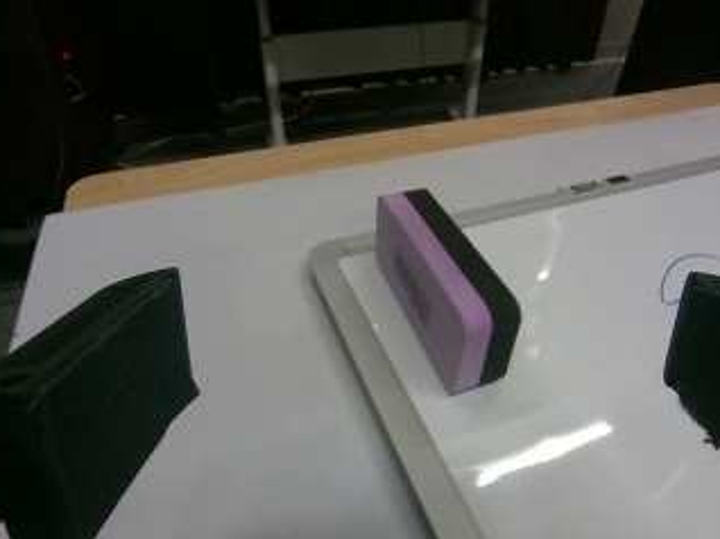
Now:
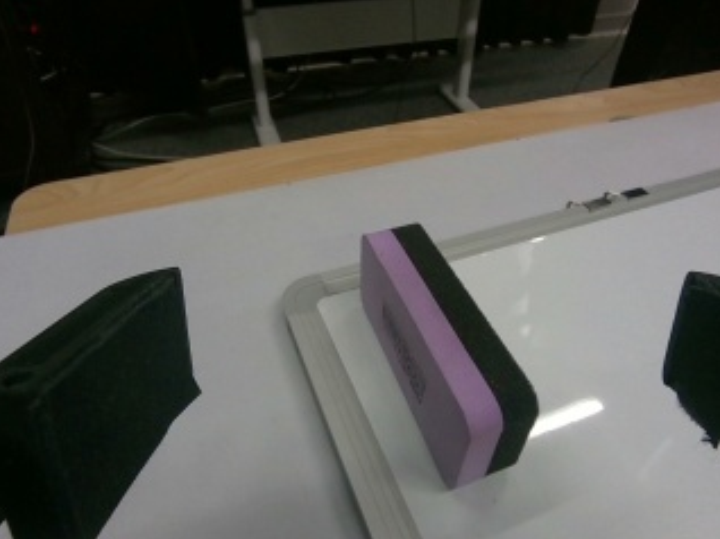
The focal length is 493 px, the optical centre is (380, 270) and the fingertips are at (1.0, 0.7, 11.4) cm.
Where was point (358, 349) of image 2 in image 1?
[374, 295]
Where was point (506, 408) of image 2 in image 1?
[495, 316]
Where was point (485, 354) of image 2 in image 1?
[479, 277]
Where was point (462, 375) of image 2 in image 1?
[460, 291]
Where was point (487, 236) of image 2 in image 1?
[487, 212]
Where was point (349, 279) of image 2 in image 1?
[366, 243]
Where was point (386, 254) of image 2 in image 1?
[398, 209]
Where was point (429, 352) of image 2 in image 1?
[433, 276]
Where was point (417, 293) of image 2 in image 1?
[424, 236]
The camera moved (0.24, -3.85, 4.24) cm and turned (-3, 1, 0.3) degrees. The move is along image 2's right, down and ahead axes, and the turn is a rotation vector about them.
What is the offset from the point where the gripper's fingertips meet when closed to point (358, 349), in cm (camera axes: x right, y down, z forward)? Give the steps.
In image 1: (374, 295)
Lens distortion: small
Without the rotation = (374, 295) rotated by (3, -1, -0.3) degrees = (365, 269)
Disparity in y = 269 - 349 = -80 px
Pixels from centre = 269 - 270 = -1 px
Depth = (focal length · move down - pixels from centre · move ahead) / disparity = (493 · (-3.85) - (-1) · 4.24) / (-80) = (-1898.05 - (-4.24)) / (-80) = -1893.81 / (-80) = 23.7 cm
Right of the camera = (x - centre x) · depth / focal length = (358 - 380) · 23.7 / 493 = -1.1 cm
Down from the camera = (y - centre y) · depth / focal length = (349 - 270) · 23.7 / 493 = 3.8 cm
From the fingertips = (right, down, depth) - fingertips = (-1.1, 3.8, 23.7) - (1.0, 0.7, 11.4) = (-2.1, 3.1, 12.3) cm
Between the fingers? no
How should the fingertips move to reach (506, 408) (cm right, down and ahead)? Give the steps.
In image 1: (495, 316)
Lens distortion: small
Without the rotation = (495, 316) rotated by (3, -1, -0.3) degrees = (486, 289)
Disparity in y = 289 - 408 = -119 px
Pixels from centre = 289 - 270 = 19 px
Depth = (focal length · move down - pixels from centre · move ahead) / disparity = (493 · (-3.85) - 19 · 4.24) / (-119) = (-1898.05 - 80.56) / (-119) = -1978.61 / (-119) = 16.6 cm
Right of the camera = (x - centre x) · depth / focal length = (506 - 380) · 16.6 / 493 = 4.2 cm
Down from the camera = (y - centre y) · depth / focal length = (408 - 270) · 16.6 / 493 = 4.6 cm
From the fingertips = (right, down, depth) - fingertips = (4.2, 4.6, 16.6) - (1.0, 0.7, 11.4) = (3.2, 3.9, 5.2) cm
Between the fingers? no
